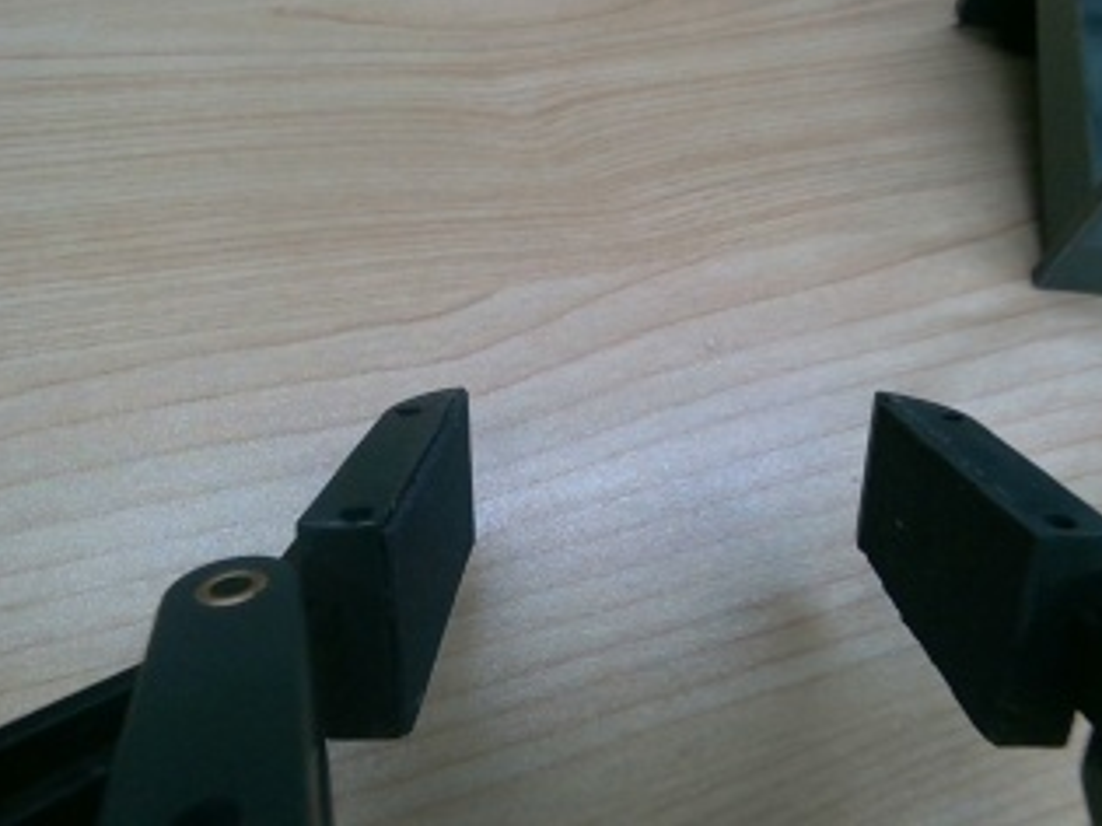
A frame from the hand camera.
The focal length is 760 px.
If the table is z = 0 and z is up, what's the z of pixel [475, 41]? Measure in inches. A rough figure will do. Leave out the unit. 0
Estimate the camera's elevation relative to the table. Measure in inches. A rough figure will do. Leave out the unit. 5
